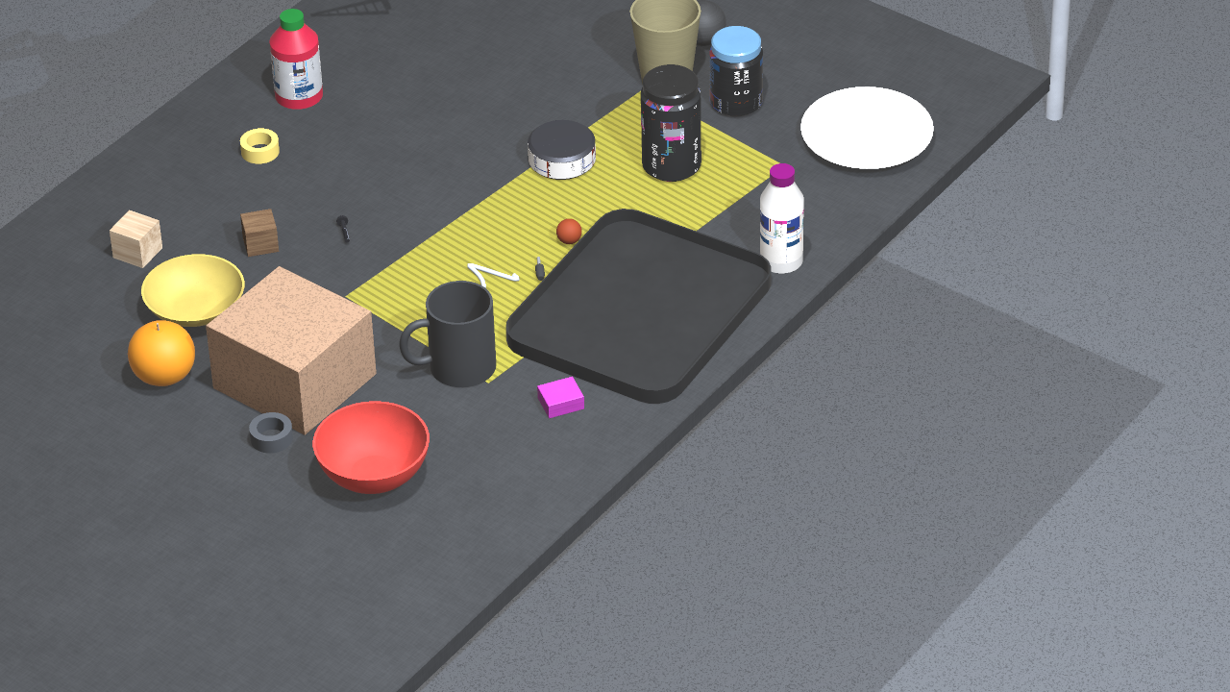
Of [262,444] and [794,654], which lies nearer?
[262,444]

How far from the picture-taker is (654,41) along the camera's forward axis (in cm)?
499.5

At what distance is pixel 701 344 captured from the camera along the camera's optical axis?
4.697 meters

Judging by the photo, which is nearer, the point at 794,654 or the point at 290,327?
the point at 290,327

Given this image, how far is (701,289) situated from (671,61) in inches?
15.15

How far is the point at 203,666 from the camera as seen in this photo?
432.1cm

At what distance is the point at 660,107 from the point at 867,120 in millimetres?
308

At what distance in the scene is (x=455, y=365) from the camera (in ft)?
15.194

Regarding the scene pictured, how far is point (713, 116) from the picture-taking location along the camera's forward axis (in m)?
5.032

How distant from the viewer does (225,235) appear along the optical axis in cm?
487.4

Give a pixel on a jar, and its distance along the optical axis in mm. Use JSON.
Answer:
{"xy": [736, 71], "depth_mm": 4975}

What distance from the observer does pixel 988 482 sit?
583.1cm

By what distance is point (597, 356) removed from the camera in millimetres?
4686

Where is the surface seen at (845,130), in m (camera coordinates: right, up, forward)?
(0.292, 0.273, 4.998)

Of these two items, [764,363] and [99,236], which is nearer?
[99,236]

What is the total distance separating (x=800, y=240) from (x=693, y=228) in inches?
6.10

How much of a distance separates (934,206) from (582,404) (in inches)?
71.30

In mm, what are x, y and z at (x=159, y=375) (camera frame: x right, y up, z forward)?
(-535, -34, 4627)
